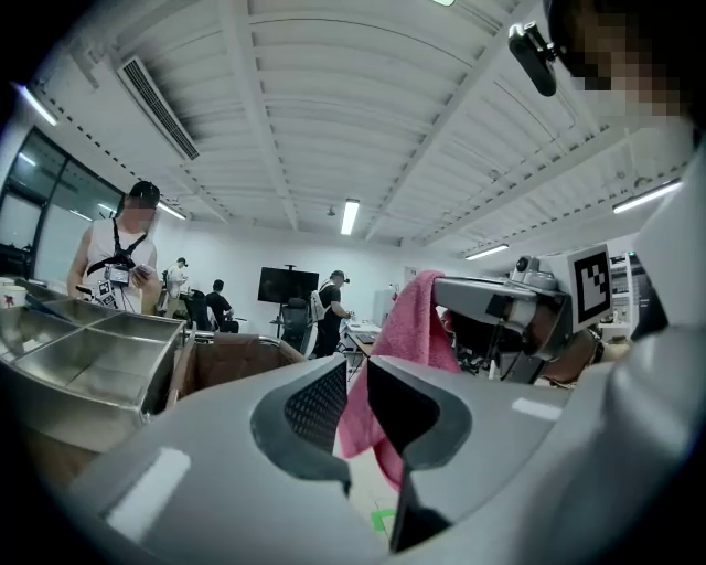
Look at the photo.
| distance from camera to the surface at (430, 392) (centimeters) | 6.1 |
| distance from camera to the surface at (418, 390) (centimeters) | 6.5 |
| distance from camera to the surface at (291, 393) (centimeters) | 6.2 |
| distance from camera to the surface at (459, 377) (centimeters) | 6.6 |
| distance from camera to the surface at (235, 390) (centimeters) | 5.7 |
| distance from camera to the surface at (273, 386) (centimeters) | 6.4 |
